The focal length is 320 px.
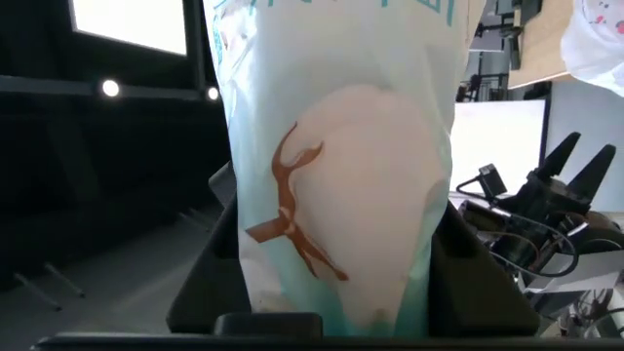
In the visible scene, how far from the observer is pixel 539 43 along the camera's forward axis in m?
0.944
